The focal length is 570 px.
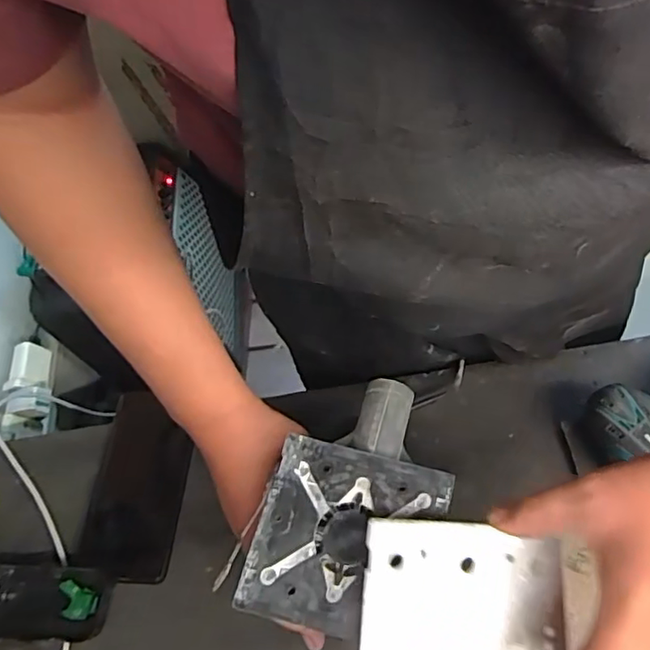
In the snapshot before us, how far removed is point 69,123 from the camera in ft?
1.178

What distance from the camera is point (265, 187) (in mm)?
239

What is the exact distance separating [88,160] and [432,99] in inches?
9.27

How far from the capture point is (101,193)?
1.202ft

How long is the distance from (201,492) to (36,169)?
0.302 meters

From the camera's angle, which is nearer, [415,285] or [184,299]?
[415,285]

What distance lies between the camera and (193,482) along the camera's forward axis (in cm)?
53.1

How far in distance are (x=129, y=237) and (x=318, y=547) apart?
22.8 centimetres

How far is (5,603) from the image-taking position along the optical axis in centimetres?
49.8

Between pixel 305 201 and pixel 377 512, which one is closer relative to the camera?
pixel 305 201

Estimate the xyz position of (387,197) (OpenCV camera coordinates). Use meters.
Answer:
(0.027, -0.055, 0.241)

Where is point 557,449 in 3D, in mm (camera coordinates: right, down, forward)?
(212, 113, 500)

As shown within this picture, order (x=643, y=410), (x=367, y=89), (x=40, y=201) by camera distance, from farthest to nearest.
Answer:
(x=643, y=410) → (x=40, y=201) → (x=367, y=89)

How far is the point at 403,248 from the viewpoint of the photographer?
0.895ft

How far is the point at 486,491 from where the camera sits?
0.493 meters

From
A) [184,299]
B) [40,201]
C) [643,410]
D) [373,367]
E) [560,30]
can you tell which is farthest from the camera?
[373,367]

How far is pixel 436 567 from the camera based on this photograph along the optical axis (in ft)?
1.052

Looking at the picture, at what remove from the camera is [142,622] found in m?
0.482

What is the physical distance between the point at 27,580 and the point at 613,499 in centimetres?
46.7

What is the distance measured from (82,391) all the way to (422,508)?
75.6cm

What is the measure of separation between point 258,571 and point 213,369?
14.3cm

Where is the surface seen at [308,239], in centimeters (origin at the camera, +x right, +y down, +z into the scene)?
(-0.7, -3.9, 26.3)

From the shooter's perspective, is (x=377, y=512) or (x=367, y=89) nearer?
(x=367, y=89)
